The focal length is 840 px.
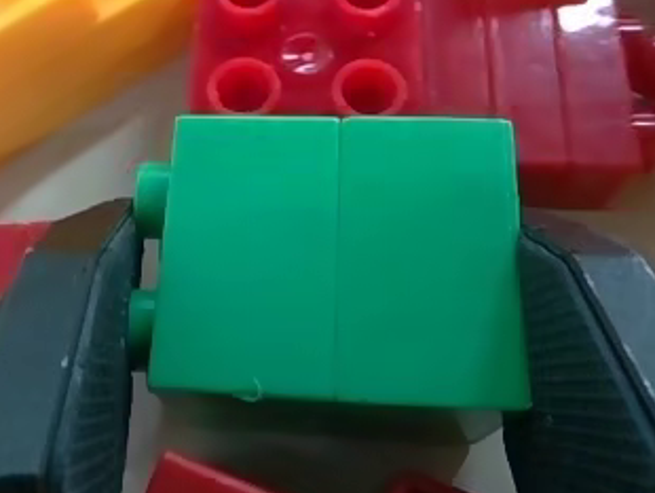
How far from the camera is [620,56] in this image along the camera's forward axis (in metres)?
0.12

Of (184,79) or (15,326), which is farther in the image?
(184,79)

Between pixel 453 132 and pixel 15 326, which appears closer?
pixel 15 326

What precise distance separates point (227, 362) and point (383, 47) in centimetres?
4.9

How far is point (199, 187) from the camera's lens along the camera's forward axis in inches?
3.82

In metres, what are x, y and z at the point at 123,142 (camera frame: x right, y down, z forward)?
(-0.031, -0.016, 0.126)

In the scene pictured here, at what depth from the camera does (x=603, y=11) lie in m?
0.12

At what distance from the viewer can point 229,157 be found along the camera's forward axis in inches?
3.89

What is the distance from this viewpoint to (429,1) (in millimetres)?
118

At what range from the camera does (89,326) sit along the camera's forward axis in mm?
73

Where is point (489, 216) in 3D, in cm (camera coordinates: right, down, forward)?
(1.8, -0.3, 9.5)

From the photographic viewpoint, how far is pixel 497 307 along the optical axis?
9.0cm

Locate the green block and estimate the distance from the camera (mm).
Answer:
(326,254), 92 mm

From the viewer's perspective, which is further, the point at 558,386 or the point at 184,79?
the point at 184,79

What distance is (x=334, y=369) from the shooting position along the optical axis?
0.09 meters

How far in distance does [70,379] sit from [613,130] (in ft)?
0.25

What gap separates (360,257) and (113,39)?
0.171 ft

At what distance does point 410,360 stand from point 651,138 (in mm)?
49
